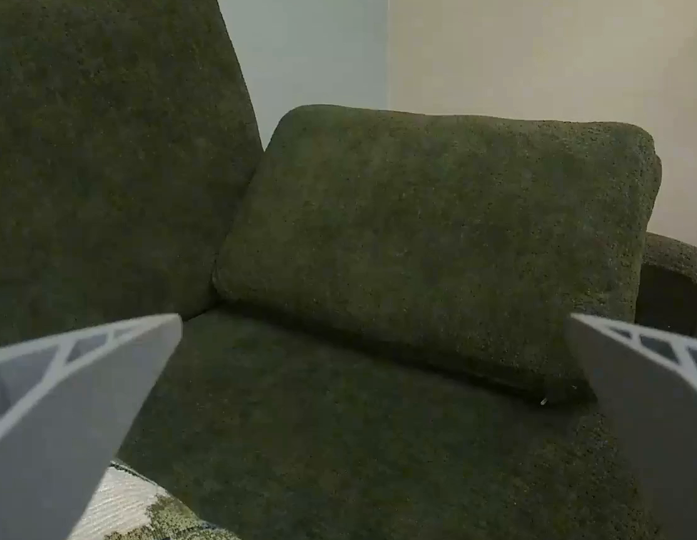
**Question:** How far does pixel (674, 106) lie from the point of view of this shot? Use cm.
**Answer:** 135 cm

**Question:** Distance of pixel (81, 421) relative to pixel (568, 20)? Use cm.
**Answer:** 158 cm

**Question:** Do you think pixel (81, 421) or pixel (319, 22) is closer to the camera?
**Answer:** Pixel (81, 421)

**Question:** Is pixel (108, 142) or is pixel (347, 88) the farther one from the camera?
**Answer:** Pixel (347, 88)

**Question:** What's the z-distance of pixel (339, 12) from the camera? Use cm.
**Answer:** 155 cm

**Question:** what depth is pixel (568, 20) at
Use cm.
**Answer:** 141 cm

